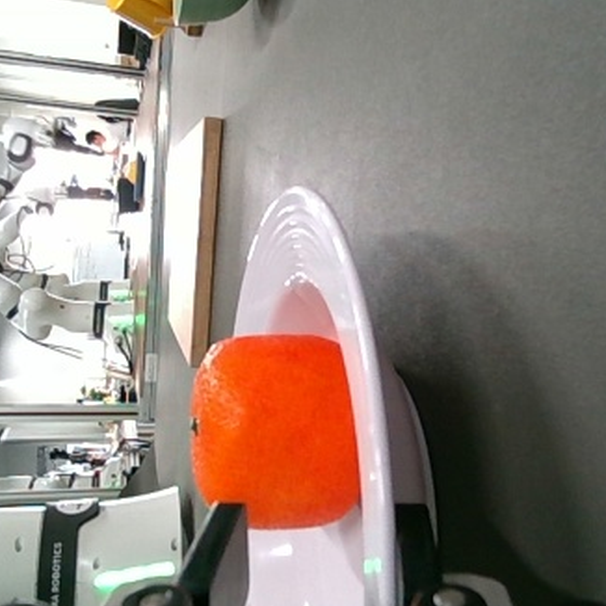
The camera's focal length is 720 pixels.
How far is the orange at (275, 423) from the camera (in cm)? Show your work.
True size: about 5.6 cm
Edges: (275, 335), (275, 526)
Size in the image = 526 - 335 = 191 px
Distance = focal length * true size / size in the image = 720 * 5.6 / 191 = 21.1 cm
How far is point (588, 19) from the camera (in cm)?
14.6
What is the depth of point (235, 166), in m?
0.58
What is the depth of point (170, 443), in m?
1.01
